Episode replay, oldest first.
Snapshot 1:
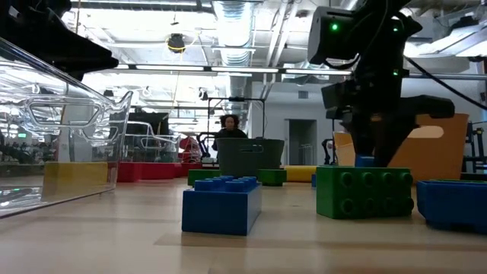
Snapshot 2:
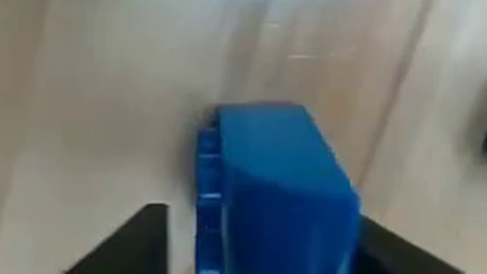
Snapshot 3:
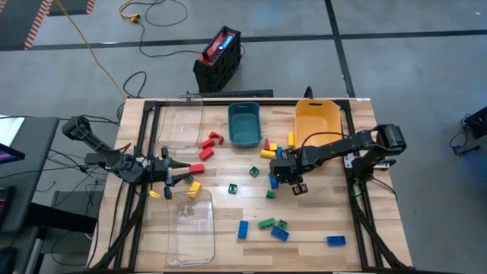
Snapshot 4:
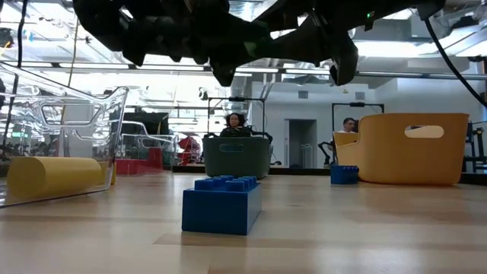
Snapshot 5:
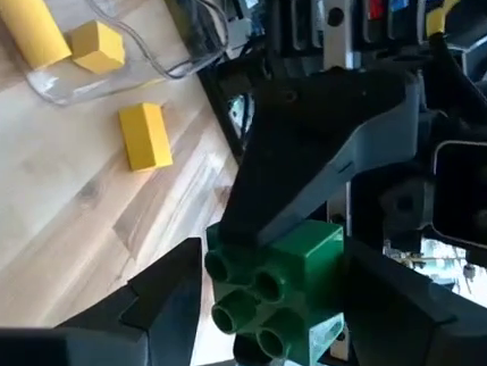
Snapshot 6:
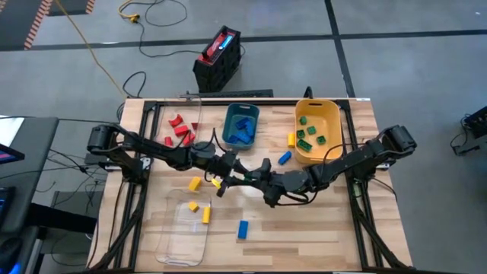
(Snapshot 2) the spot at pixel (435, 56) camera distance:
13.9 cm
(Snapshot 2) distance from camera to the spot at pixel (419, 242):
15.5 cm
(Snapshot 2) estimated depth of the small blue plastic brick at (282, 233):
8.4 cm
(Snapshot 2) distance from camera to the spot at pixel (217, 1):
12.4 cm
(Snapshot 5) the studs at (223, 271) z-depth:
9.7 cm
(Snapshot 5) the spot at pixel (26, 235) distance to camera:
23.7 cm
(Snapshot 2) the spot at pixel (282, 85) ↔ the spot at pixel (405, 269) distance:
6.2 cm
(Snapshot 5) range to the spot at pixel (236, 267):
9.4 cm
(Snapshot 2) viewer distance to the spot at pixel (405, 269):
8.0 cm
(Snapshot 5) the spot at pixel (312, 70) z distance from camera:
16.1 cm
